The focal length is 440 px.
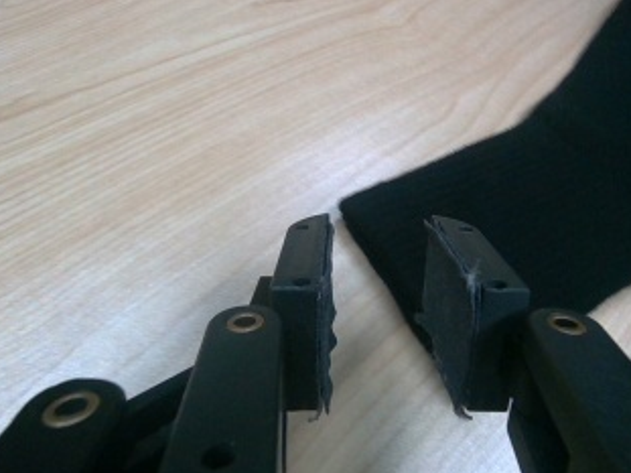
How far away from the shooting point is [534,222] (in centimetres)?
15.3

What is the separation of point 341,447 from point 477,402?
54 millimetres

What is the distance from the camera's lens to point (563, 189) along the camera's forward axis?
162mm

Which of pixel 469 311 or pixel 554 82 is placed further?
pixel 554 82

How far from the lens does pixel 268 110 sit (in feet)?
0.57

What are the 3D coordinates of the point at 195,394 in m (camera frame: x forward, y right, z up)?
(0.057, -0.015, -0.020)

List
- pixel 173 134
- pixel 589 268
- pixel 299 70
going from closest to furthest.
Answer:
1. pixel 589 268
2. pixel 173 134
3. pixel 299 70

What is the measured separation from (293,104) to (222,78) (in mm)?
31

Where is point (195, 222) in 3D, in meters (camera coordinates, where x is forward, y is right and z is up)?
(0.147, -0.039, 0.005)

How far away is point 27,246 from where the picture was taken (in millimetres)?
139

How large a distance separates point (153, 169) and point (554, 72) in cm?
18.0

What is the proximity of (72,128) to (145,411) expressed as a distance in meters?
0.13

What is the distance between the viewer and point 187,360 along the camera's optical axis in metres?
0.13

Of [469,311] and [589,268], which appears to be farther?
[589,268]

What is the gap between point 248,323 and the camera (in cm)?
7.2

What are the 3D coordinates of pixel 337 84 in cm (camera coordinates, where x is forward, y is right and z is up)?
(18.3, 0.9, 6.3)

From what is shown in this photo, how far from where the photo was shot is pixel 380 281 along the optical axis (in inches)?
5.46

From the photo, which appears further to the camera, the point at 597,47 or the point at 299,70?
the point at 597,47

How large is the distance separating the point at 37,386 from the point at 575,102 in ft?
0.73

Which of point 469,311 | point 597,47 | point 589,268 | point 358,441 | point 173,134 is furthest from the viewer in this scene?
point 597,47

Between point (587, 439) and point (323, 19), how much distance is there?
0.20 metres

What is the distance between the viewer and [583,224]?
0.15 meters

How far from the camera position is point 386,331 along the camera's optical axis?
134 mm
